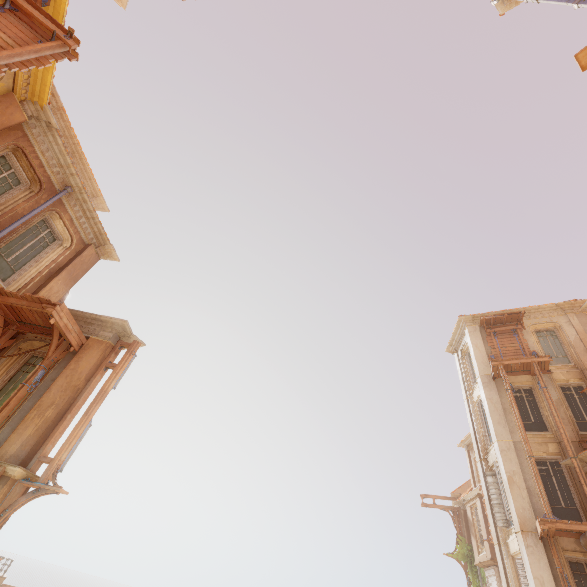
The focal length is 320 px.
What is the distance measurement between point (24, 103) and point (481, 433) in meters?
25.6

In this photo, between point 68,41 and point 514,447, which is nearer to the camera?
point 68,41

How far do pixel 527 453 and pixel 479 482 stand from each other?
1469cm

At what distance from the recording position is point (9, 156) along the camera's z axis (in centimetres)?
996

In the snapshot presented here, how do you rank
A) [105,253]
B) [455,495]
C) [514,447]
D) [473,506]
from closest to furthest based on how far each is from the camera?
[105,253]
[514,447]
[473,506]
[455,495]

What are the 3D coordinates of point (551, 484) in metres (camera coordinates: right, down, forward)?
(11.88, 8.81, 14.82)

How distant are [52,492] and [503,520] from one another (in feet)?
63.0

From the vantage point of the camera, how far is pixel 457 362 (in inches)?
918

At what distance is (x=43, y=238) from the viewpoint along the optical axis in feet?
38.0

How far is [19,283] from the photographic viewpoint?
10.6m

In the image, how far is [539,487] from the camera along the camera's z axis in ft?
44.0

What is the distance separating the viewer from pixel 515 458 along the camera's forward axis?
51.2 feet

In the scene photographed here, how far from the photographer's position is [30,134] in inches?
399

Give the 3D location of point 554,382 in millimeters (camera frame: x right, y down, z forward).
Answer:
(14200, 4853, 17531)

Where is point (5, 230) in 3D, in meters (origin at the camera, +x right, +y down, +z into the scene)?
(-8.72, -1.90, 9.61)

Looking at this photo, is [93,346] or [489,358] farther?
[489,358]

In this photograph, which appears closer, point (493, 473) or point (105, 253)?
point (105, 253)

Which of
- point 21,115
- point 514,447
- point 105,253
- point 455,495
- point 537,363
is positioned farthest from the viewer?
point 455,495

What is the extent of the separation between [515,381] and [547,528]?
7771mm

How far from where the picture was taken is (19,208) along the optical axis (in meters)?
10.1

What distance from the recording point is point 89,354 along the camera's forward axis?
9.98m

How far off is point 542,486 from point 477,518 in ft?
49.2

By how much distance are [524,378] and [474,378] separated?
3362 mm
